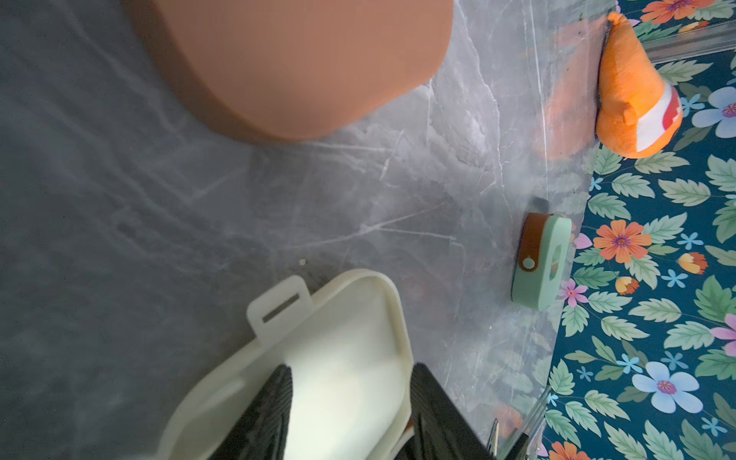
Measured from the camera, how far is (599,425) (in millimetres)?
579

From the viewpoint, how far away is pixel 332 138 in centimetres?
10.7

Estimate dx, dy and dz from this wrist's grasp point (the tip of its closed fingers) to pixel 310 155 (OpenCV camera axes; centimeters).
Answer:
(-1.8, -7.9, 0.7)

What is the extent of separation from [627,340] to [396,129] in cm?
75.9

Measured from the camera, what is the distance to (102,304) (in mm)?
68

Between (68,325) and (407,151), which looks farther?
(407,151)

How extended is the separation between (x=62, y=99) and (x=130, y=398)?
0.08 meters

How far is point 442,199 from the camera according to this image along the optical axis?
17.1cm

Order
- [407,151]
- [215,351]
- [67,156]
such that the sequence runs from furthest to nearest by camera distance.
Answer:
[407,151]
[215,351]
[67,156]

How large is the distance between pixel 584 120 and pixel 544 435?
27.70 inches

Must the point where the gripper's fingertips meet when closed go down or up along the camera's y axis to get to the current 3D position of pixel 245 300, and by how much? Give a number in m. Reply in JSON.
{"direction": "up", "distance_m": 0.027}

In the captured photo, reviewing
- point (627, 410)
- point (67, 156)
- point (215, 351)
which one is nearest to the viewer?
point (67, 156)

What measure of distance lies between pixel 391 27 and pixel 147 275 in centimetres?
10.4

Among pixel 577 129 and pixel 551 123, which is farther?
pixel 577 129

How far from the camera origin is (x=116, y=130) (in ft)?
0.21

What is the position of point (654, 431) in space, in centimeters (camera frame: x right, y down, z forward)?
(60.9, 37.8, 52.1)

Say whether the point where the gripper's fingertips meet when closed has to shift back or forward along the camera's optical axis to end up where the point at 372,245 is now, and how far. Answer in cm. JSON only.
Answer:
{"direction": "forward", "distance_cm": 3.8}

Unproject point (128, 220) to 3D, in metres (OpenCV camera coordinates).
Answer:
(-0.061, -0.003, 0.069)

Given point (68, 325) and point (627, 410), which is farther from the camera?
point (627, 410)

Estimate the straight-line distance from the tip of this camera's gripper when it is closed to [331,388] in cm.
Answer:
4.6

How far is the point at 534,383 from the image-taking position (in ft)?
1.64

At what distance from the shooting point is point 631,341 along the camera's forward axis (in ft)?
1.80

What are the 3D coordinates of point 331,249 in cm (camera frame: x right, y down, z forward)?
(-1.1, 0.8, 11.6)

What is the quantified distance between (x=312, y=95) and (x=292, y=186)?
37 millimetres

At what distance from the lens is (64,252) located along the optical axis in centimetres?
6.2

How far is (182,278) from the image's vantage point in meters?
0.08

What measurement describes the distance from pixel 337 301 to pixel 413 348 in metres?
0.08
